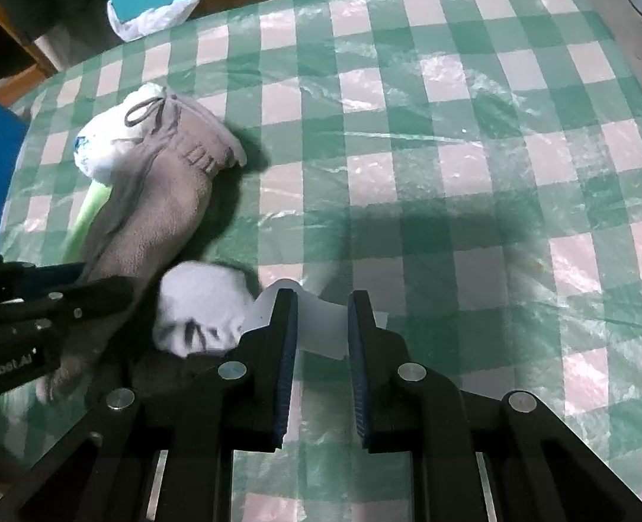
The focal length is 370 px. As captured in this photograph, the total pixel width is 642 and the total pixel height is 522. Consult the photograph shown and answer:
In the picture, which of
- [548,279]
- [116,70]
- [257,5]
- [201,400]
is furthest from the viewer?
[116,70]

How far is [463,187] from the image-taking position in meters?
0.208

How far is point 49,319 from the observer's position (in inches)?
4.47

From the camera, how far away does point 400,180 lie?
0.720ft

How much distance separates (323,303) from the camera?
0.436 feet

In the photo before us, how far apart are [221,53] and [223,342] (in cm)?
23.0

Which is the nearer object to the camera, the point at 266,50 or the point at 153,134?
the point at 153,134

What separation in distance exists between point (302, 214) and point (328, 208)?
0.017 meters

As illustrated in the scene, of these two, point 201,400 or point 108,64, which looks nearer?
point 201,400

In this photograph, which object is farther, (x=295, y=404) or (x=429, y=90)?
(x=429, y=90)

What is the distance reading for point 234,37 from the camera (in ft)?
0.851

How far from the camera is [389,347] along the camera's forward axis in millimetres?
92

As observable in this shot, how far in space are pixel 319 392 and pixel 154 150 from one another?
0.168 m

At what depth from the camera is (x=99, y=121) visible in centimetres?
20.0

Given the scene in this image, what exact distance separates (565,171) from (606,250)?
0.057m

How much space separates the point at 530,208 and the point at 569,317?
0.070 m

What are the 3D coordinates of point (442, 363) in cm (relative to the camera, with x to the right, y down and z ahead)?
(6.5, 5.8, 18.8)

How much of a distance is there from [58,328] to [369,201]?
183 millimetres

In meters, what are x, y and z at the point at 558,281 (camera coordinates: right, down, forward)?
(0.137, 0.016, 0.179)

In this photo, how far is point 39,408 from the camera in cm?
21.7

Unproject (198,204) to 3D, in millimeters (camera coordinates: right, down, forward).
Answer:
(-68, -30, 193)

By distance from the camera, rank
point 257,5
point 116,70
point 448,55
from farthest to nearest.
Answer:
1. point 116,70
2. point 257,5
3. point 448,55

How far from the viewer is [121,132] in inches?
7.72
